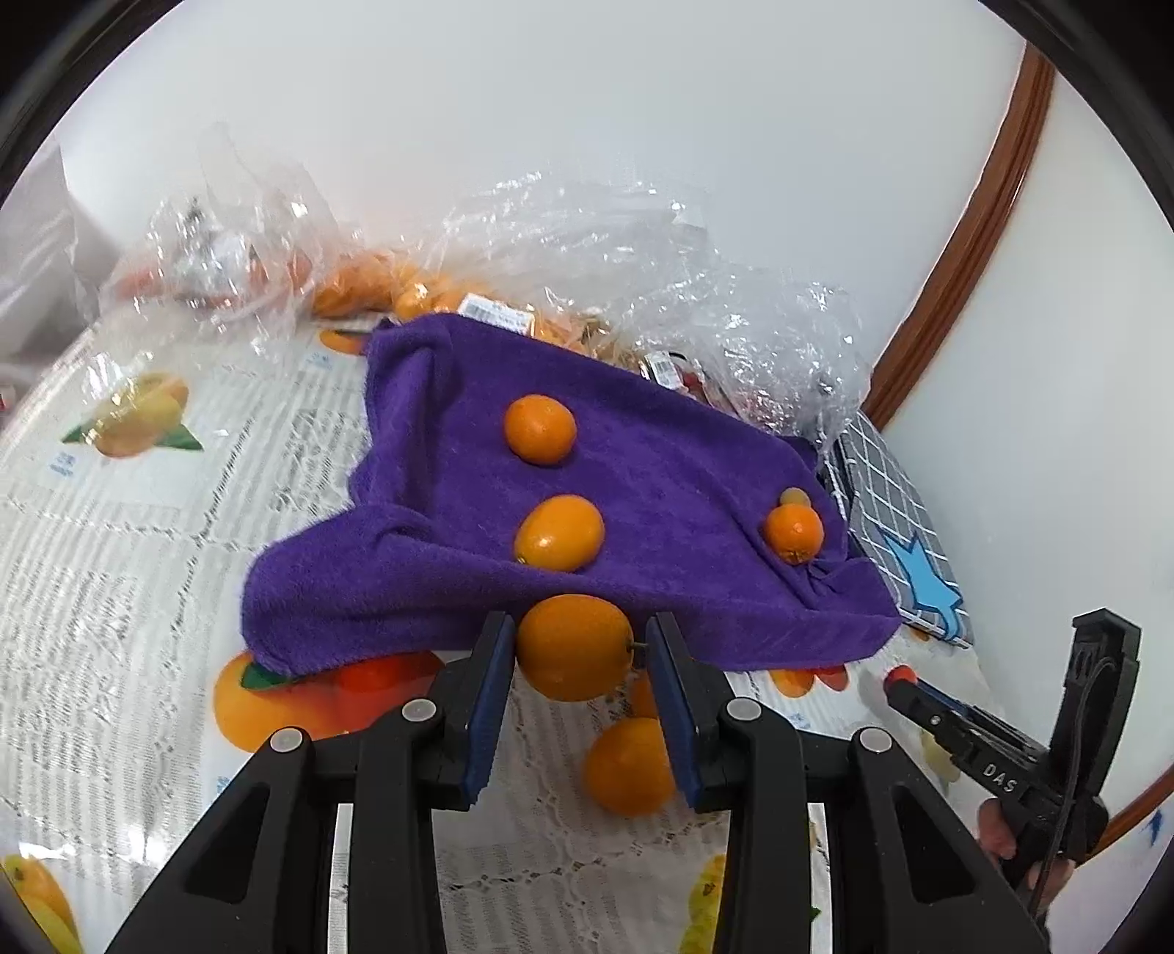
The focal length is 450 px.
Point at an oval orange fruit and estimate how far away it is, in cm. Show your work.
Location: (560, 534)
Edges: (521, 525), (603, 539)
Size in the image = √((603 - 521)² + (539 - 525)²) = 83 px
Physical size ≈ 3.6 cm
Depth = focal length × physical size / size in the image = 450 × 3.6 / 83 = 19.5 cm
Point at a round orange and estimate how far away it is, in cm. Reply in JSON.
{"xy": [625, 766], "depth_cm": 12.5}
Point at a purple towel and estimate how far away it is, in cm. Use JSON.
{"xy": [405, 571], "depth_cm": 12.8}
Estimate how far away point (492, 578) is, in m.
0.142
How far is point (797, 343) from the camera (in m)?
0.393
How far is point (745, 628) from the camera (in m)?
0.189
